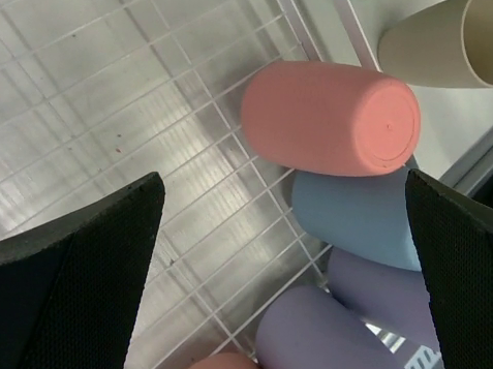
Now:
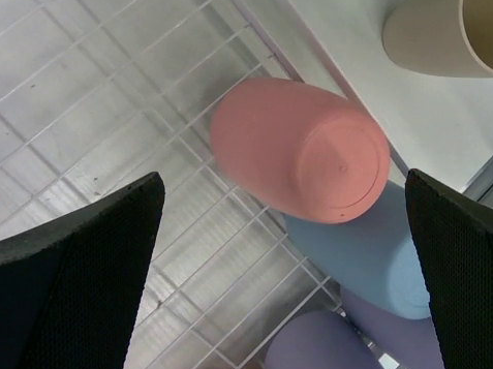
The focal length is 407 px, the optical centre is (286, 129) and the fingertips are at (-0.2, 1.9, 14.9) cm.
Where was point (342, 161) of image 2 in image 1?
[389, 121]
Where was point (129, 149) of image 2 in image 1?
[155, 113]
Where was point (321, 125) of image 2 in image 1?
[374, 91]
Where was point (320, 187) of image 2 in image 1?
[370, 141]
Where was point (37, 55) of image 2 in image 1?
[86, 10]
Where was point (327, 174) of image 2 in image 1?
[376, 130]
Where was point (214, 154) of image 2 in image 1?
[240, 124]
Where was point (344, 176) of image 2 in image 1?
[389, 133]
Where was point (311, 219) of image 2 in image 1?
[353, 173]
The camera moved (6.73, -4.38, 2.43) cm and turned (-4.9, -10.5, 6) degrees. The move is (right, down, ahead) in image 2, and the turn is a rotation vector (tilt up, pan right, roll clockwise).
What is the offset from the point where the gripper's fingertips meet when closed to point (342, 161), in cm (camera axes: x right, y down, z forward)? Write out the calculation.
Same point in image 1: (389, 121)
Lens distortion: small
Corrected for the turn = (389, 121) rotated by (4.9, 10.5, -6) degrees = (471, 69)
Shift in x = 471 - 342 = 129 px
Pixels from centre = 471 - 286 = 185 px
Depth = (focal length * move right - pixels from centre * move ahead) / shift = (407 * 6.73 - 185 * 2.43) / 129 = (2739.11 - 449.55) / 129 = 2289.56 / 129 = 17.7 cm
Right of the camera = (x - centre x) * depth / focal length = (342 - 286) * 17.7 / 407 = 2.4 cm
Down from the camera = (y - centre y) * depth / focal length = (161 - 129) * 17.7 / 407 = 1.4 cm
Offset = (right, down, depth) - fingertips = (2.4, 1.4, 17.7) - (-0.2, 1.9, 14.9) = (2.6, -0.5, 2.8) cm
Would closing now pinch that exact spot? no
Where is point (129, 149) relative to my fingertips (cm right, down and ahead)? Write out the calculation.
Same point in image 1: (155, 113)
Lens distortion: small
Corrected for the turn = (155, 113) rotated by (4.9, 10.5, -6) degrees = (230, 89)
Shift in x = 230 - 129 = 101 px
Pixels from centre = 230 - 286 = -56 px
Depth = (focal length * move right - pixels from centre * move ahead) / shift = (407 * 6.73 - (-56) * 2.43) / 101 = (2739.11 - (-136.08)) / 101 = 2875.19 / 101 = 28.5 cm
Right of the camera = (x - centre x) * depth / focal length = (129 - 286) * 28.5 / 407 = -11.0 cm
Down from the camera = (y - centre y) * depth / focal length = (149 - 129) * 28.5 / 407 = 1.4 cm
Offset = (right, down, depth) - fingertips = (-11.0, 1.4, 28.5) - (-0.2, 1.9, 14.9) = (-10.8, -0.5, 13.6) cm
Would closing now pinch that exact spot? no
